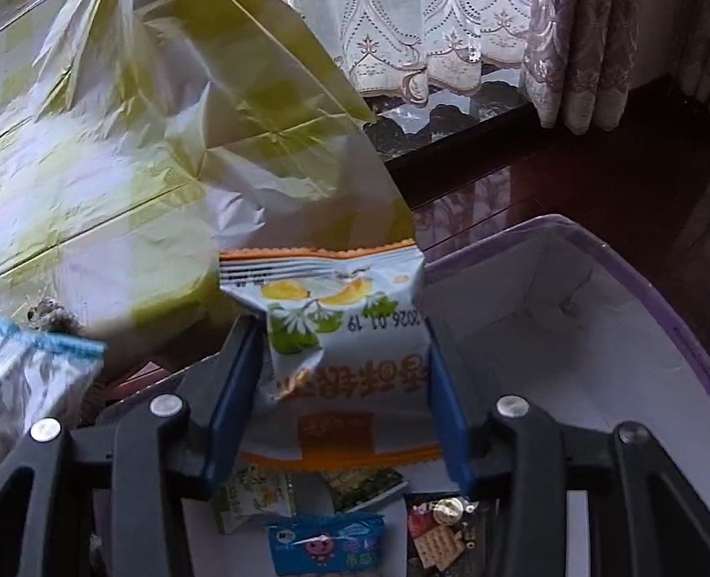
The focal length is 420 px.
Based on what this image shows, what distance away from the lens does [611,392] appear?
0.254 meters

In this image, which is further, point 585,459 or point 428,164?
point 428,164

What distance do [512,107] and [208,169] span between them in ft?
3.306

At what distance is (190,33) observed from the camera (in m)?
0.242

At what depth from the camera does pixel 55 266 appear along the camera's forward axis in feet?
0.767

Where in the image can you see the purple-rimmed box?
(707, 382)

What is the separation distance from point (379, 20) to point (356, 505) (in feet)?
3.039

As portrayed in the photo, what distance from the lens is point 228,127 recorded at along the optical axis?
23.6 centimetres

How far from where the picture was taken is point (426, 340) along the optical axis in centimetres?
10.6

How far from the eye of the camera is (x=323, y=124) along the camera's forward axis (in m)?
0.278

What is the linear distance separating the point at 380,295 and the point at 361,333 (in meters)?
0.013

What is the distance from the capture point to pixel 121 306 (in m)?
0.210

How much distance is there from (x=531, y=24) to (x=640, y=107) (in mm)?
612

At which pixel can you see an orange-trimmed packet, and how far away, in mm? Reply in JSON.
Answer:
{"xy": [336, 340], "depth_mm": 101}

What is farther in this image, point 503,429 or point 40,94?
point 40,94

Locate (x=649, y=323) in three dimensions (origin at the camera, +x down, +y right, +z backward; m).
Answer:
(0.028, 0.168, -0.201)

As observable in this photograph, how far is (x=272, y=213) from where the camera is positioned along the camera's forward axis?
22.4 cm

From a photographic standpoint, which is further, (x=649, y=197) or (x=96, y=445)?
(x=649, y=197)

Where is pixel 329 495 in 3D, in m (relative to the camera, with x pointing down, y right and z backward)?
(0.144, -0.016, -0.268)
